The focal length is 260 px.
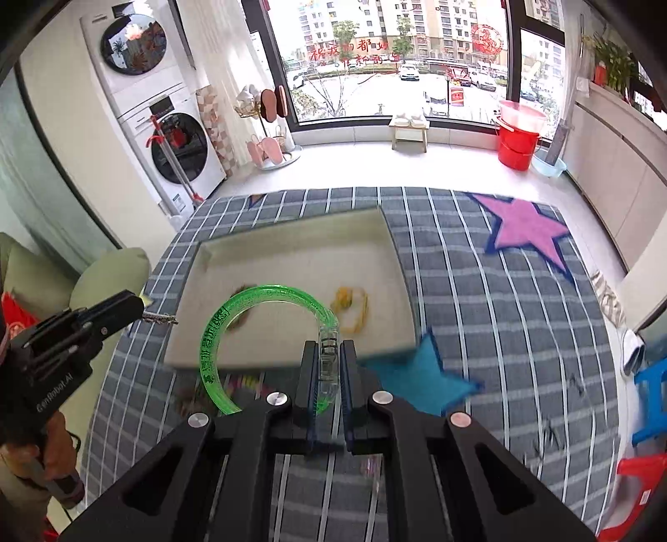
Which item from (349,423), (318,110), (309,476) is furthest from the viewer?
(318,110)

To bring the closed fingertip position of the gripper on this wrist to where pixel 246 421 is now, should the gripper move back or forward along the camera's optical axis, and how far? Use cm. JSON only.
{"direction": "back", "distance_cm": 6.6}

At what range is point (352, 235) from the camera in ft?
1.17

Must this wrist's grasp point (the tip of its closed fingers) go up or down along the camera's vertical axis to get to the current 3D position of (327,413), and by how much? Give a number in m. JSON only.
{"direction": "down", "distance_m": 0.089}

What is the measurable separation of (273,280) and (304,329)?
8.9 centimetres

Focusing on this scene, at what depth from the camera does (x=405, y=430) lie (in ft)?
0.19

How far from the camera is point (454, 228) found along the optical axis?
1.106 feet

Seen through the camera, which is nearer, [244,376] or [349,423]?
[349,423]

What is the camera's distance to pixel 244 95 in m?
1.32

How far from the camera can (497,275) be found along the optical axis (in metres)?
0.28

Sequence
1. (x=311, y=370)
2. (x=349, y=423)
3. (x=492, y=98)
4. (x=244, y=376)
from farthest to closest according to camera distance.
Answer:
(x=492, y=98) > (x=244, y=376) > (x=311, y=370) > (x=349, y=423)

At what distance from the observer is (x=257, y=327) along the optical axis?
29.8 cm

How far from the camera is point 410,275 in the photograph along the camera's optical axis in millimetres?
306

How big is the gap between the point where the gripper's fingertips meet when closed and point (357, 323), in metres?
0.15

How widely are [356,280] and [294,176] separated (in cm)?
148.9

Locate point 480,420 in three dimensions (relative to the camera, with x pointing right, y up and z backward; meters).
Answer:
(0.148, -0.131, -0.190)

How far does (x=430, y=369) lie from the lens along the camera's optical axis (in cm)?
23.4

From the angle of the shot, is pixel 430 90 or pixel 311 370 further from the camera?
pixel 430 90

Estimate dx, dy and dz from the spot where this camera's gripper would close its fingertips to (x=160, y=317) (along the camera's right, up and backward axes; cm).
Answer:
(-14.1, 0.8, -5.4)

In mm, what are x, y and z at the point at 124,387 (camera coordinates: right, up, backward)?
(-308, -157, -276)

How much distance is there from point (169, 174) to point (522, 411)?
5.784 feet

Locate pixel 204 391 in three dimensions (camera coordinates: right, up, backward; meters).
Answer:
(-0.145, -0.126, -0.259)

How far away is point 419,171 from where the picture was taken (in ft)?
4.56

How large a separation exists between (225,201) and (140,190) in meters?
0.73

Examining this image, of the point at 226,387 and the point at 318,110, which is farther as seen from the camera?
the point at 318,110

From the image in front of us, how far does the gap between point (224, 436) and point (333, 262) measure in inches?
11.37

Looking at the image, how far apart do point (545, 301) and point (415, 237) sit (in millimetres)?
205
